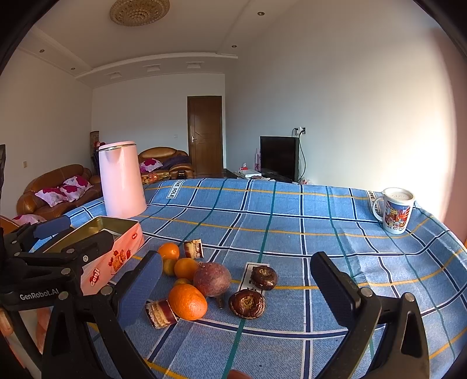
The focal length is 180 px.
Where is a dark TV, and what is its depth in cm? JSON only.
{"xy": [279, 152], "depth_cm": 185.0}
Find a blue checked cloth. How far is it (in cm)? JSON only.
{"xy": [276, 224], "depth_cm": 40.4}
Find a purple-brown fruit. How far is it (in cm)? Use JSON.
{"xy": [213, 279], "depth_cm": 19.5}
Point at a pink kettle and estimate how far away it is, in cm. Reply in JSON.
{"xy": [120, 175], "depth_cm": 41.1}
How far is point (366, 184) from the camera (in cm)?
106.0
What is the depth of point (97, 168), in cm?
308.3
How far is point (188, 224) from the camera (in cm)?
40.8
